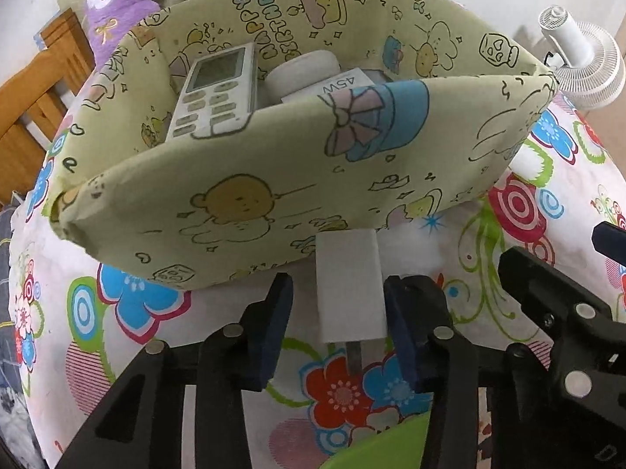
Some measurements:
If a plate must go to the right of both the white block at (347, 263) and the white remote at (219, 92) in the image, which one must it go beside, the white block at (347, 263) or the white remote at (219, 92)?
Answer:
The white block
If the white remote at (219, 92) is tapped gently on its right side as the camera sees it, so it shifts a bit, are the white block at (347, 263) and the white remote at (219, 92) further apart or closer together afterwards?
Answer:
Further apart
